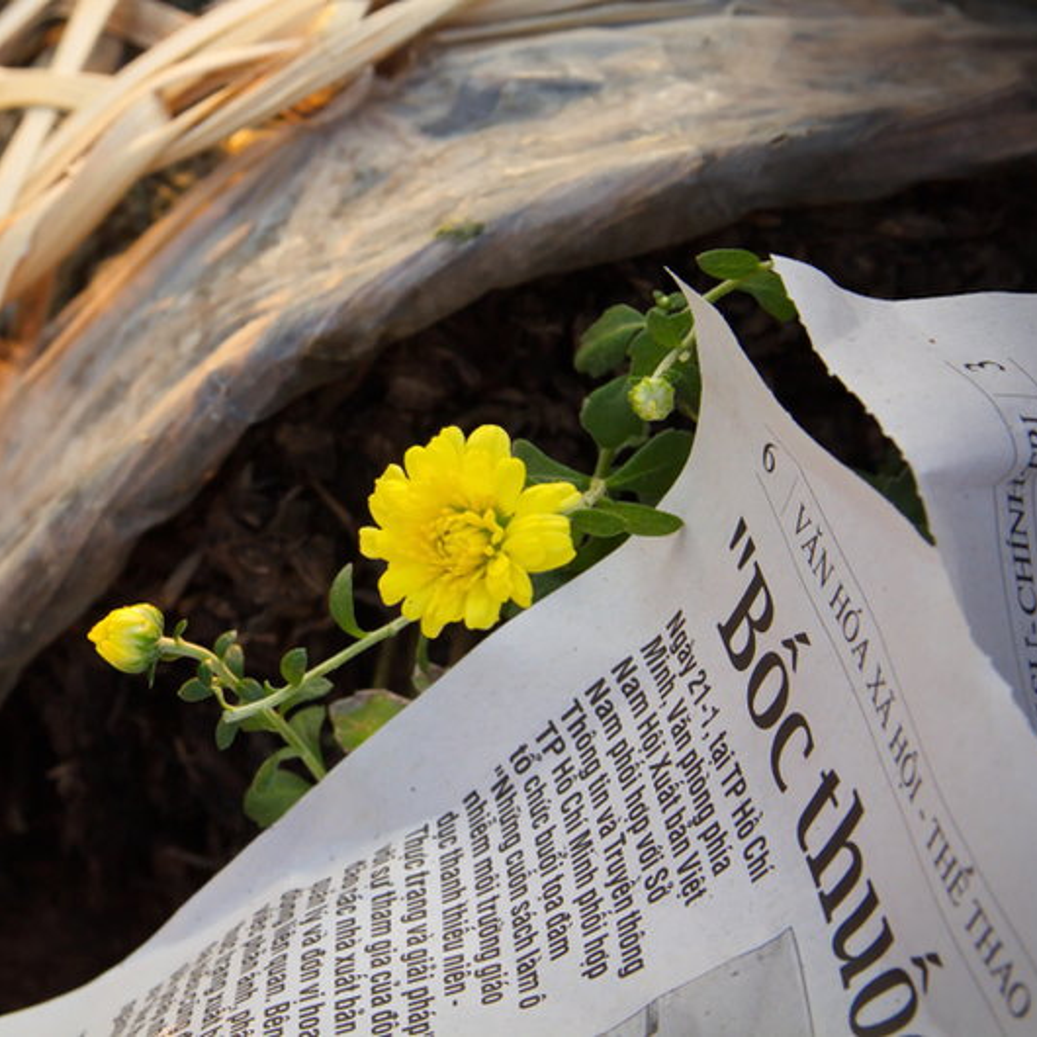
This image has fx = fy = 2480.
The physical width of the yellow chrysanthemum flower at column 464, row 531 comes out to 31 millimeters.
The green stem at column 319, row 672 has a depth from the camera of 376 millimeters.
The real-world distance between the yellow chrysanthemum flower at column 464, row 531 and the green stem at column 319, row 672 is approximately 34 millimeters.
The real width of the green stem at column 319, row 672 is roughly 2 millimeters.
